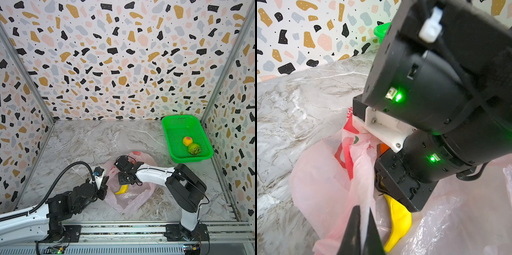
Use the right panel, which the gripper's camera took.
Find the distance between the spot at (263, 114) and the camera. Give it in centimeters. 34.9
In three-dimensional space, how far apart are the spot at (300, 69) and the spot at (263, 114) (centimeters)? 26.1
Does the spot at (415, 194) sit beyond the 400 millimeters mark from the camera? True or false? false
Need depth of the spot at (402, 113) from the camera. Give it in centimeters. 9.3
